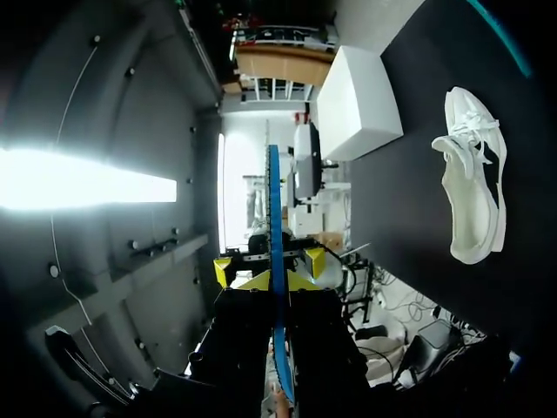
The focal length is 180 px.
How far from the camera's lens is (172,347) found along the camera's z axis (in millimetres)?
2655

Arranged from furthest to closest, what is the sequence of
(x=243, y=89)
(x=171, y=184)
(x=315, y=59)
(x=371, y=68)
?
(x=243, y=89), (x=315, y=59), (x=171, y=184), (x=371, y=68)

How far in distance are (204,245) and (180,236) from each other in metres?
0.871

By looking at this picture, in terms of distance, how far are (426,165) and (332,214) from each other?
10.103ft

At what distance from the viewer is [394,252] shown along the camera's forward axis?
1.501 ft

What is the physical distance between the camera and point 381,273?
1604 mm

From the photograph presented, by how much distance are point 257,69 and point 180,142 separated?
2.407 meters

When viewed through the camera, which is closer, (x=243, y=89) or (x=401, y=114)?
(x=401, y=114)

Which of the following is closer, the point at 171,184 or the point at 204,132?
the point at 171,184

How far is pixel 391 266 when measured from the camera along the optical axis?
0.467 meters

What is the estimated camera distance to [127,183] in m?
1.280

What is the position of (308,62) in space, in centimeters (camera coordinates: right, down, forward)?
(49.2, -245.8, 244.0)

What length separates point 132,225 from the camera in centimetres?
220.2

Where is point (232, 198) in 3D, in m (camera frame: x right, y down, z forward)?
(-1.178, -0.165, 4.525)

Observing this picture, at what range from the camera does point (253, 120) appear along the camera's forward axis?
445.4 centimetres

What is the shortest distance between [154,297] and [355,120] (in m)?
3.858

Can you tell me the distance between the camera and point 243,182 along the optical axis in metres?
1.729

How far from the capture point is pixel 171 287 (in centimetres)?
324.4

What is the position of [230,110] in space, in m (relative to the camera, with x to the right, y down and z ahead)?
(-1.364, -2.621, 4.468)

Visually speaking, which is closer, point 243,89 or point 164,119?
point 164,119

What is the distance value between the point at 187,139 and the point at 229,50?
264.8 centimetres

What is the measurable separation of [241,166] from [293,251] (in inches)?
176.34

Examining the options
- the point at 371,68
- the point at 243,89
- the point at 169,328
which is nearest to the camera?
the point at 371,68
